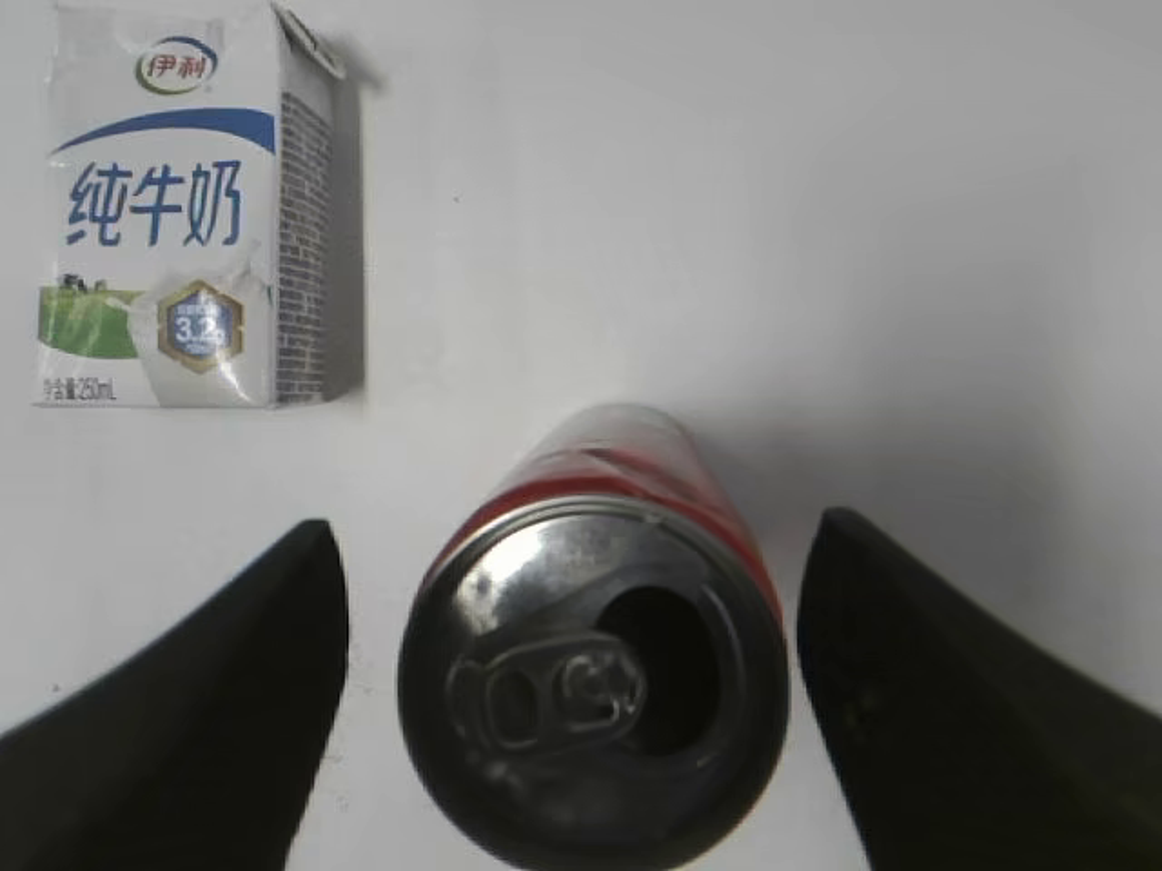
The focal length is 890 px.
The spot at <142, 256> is 1.7 inches above the table.
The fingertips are 5.7 inches off the table.
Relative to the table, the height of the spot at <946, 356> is 0.0 inches.
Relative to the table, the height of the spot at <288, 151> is 1.3 inches.
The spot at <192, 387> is 1.7 inches above the table.
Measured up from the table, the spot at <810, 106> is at 0.0 inches.
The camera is 10.4 inches above the table.
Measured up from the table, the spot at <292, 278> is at 1.2 inches.
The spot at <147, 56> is 1.2 inches above the table.
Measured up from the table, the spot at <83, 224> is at 1.6 inches.
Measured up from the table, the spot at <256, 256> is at 1.6 inches.
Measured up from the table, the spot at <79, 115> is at 1.3 inches.
